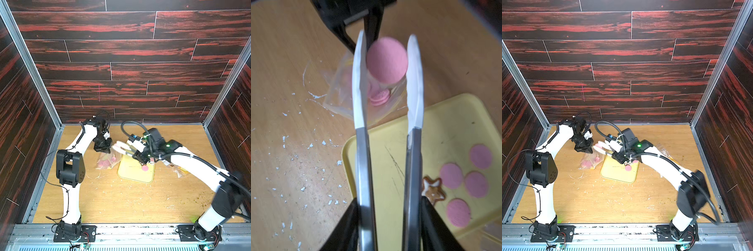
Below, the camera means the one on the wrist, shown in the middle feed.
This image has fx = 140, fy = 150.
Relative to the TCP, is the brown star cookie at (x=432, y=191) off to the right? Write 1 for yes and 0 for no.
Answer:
1
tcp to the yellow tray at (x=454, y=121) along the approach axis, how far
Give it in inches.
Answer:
8.1
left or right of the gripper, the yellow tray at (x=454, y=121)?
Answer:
right
